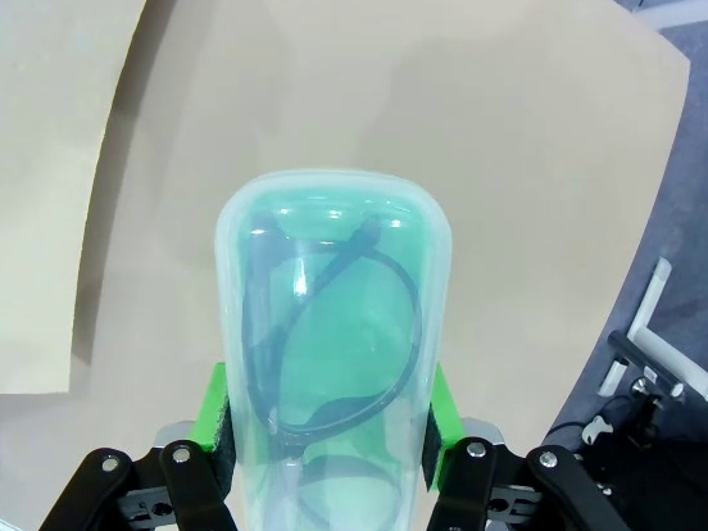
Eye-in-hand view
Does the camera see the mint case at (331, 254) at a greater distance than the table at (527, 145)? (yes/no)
no

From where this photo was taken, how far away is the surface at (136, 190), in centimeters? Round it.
26 cm

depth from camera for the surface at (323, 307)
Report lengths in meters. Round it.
0.11 m

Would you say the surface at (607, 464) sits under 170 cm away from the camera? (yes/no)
yes

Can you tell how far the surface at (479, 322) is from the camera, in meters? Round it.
0.30 m

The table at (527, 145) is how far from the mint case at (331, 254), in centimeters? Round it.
21 cm

